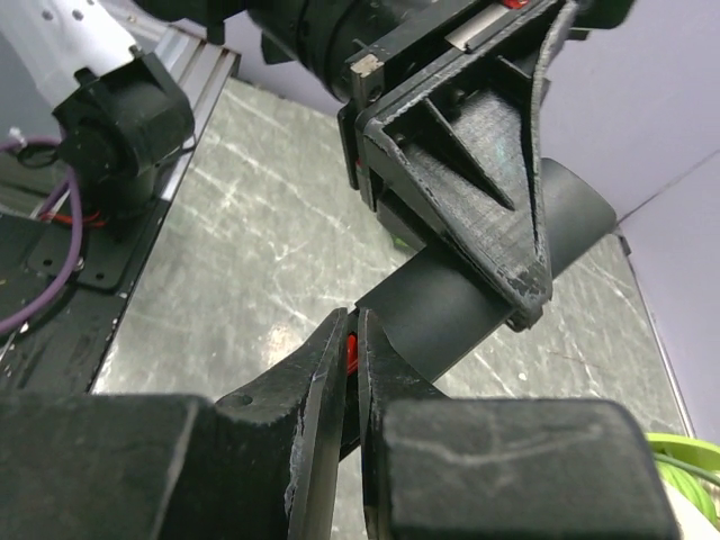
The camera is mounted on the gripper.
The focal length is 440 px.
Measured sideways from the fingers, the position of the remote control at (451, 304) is 3.3 cm to the right.
